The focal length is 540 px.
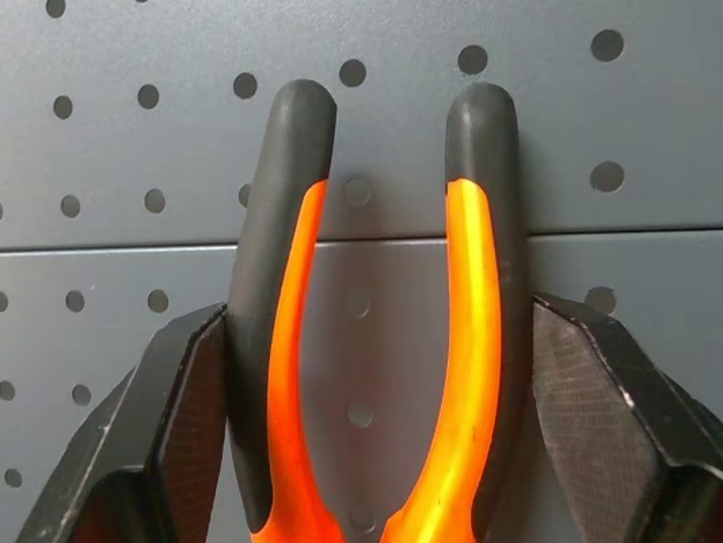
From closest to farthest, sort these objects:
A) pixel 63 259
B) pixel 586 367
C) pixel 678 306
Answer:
pixel 586 367 < pixel 678 306 < pixel 63 259

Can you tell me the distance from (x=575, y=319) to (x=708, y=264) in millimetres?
45

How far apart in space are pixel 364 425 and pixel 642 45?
0.097 m

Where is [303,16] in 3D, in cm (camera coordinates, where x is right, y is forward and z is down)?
(-1.3, 12.0, -5.8)

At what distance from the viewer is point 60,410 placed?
13.6 centimetres

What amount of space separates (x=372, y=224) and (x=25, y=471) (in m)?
0.117

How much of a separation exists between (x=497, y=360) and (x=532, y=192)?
0.042m

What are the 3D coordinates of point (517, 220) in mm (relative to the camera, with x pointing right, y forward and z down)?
(27, 94, -9)

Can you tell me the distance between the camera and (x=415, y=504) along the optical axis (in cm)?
8.5

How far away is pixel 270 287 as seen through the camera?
0.087 meters

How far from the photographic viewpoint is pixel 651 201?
10.9cm

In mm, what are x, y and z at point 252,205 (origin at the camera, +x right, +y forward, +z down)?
(-19, 91, -11)

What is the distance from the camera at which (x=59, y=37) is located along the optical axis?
5.19 inches

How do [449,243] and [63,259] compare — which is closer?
[449,243]

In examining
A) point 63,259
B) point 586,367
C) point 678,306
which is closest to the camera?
point 586,367

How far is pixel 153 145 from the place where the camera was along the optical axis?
0.420 ft

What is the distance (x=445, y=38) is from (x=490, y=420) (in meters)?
0.079

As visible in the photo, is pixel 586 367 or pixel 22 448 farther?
pixel 22 448

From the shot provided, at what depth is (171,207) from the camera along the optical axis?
128 mm

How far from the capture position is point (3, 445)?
140 millimetres

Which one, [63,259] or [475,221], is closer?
[475,221]

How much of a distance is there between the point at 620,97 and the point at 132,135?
11.1cm

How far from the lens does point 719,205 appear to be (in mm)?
107
